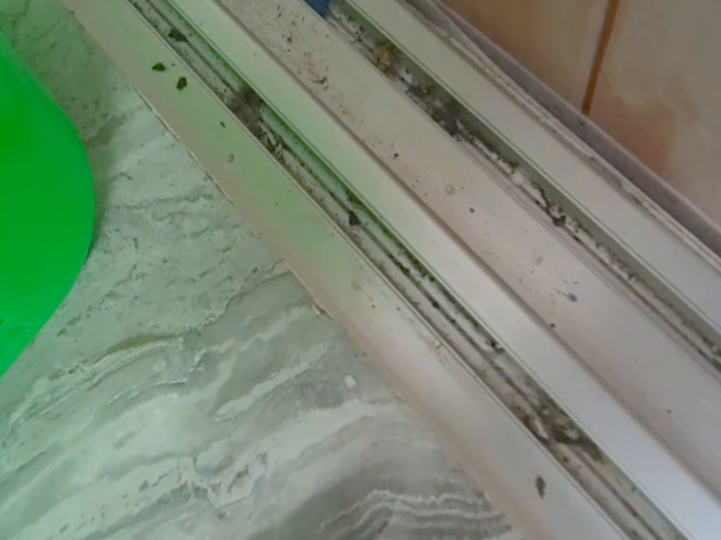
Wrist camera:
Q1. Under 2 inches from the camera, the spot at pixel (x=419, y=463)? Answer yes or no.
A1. no

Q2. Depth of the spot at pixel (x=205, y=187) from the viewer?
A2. 6.2 inches

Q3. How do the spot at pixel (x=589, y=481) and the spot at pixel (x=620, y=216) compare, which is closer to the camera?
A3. the spot at pixel (x=589, y=481)

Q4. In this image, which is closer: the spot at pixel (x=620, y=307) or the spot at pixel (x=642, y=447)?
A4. the spot at pixel (x=642, y=447)

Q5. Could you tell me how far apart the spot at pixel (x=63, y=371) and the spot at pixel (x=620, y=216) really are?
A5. 6.2 inches

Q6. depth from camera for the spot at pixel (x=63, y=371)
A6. 6.3 inches

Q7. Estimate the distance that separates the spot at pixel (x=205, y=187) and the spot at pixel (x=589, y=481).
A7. 4.5 inches

